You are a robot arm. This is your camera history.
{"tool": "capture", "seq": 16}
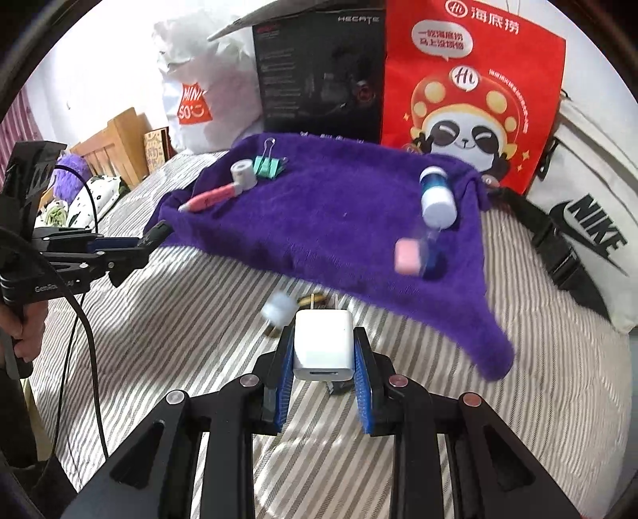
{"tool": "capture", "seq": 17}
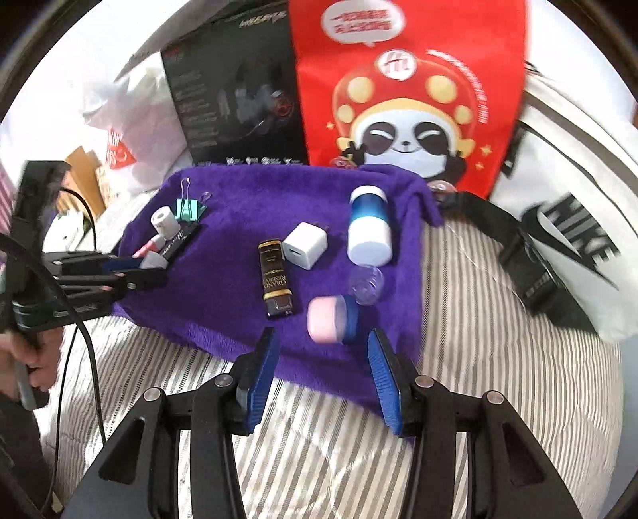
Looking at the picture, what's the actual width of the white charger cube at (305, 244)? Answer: Approximately 0.032 m
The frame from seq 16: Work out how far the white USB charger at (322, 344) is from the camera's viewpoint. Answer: Approximately 0.103 m
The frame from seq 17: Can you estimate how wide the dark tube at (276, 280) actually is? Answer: Approximately 0.021 m
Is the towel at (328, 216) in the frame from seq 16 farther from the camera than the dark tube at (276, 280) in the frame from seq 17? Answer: Yes
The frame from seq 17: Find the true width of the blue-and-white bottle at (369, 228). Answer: Approximately 0.036 m
